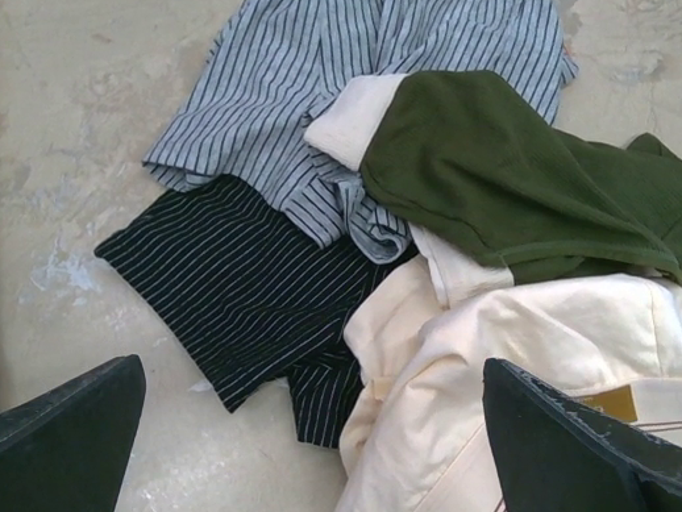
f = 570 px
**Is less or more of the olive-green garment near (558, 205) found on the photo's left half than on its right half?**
less

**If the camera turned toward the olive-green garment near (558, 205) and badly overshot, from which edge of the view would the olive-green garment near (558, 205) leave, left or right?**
left

